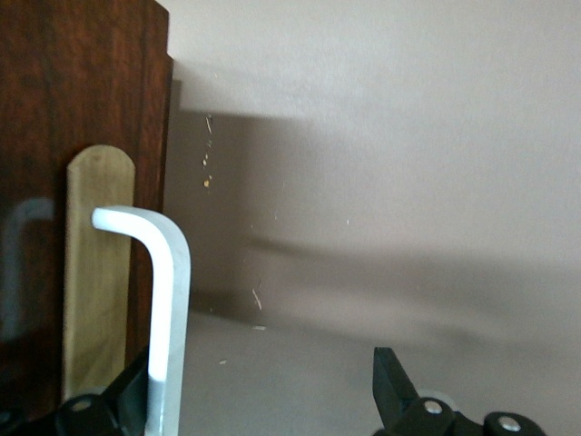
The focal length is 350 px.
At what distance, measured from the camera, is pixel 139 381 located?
126mm

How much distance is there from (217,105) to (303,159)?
81mm

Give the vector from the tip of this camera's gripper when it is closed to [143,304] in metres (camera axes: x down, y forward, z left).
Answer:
(-0.020, 0.014, 0.066)

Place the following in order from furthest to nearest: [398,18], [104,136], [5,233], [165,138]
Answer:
[165,138] > [398,18] > [104,136] > [5,233]

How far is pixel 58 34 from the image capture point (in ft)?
0.396

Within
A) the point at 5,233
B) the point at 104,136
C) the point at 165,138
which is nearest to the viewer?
the point at 5,233

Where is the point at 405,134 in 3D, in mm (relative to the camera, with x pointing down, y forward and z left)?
(-60, 244, -78)

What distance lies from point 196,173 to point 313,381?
0.193 meters

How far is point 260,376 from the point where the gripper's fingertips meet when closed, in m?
0.146

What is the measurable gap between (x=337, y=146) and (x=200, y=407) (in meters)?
0.253

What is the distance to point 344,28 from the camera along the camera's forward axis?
24.4 centimetres

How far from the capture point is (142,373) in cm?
12.9

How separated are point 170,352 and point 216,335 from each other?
183 millimetres

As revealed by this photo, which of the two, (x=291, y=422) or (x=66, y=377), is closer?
(x=66, y=377)

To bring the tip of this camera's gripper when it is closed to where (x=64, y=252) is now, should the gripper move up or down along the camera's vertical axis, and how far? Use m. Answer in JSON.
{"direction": "up", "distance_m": 0.051}

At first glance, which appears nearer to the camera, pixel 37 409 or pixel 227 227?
pixel 37 409

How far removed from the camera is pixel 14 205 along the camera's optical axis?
0.113 m

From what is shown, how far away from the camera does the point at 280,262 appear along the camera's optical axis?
277mm

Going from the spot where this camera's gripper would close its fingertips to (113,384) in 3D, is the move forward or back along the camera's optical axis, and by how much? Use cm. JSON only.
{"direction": "back", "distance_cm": 4.5}

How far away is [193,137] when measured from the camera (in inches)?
11.08

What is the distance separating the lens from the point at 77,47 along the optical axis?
12.8 centimetres

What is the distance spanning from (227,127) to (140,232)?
0.561 feet

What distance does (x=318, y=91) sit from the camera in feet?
0.835

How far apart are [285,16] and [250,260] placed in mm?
184

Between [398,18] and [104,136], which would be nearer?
[104,136]

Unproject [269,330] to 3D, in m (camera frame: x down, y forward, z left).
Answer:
(0.088, 0.286, 0.020)

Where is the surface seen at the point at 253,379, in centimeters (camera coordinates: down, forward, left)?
(13.2, 29.5, 3.3)
